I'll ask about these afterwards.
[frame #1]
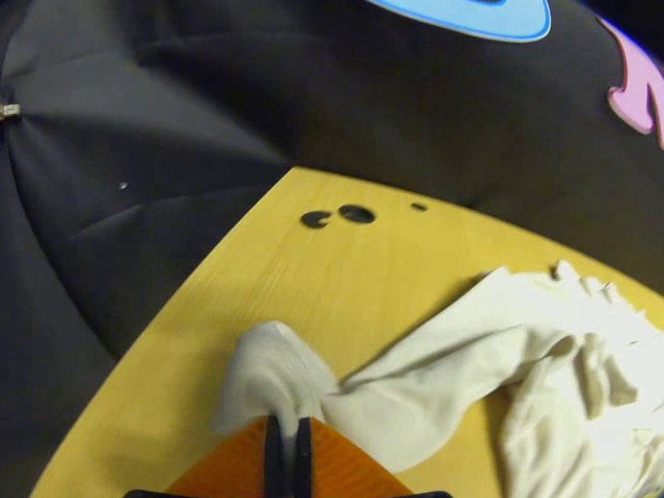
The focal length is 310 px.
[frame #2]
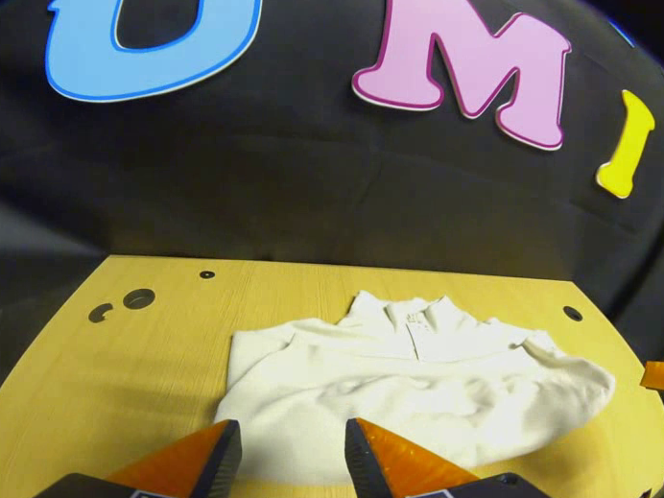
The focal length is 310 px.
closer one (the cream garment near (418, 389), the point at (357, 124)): cream garment near (418, 389)
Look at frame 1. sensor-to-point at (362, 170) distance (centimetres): 50
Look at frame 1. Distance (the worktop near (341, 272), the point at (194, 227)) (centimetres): 32
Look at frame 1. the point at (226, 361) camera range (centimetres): 21
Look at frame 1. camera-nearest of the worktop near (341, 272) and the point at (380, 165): worktop near (341, 272)
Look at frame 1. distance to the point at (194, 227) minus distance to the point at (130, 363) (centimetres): 32
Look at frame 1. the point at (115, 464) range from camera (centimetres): 11
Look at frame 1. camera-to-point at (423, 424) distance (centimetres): 17
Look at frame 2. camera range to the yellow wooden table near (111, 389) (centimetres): 26
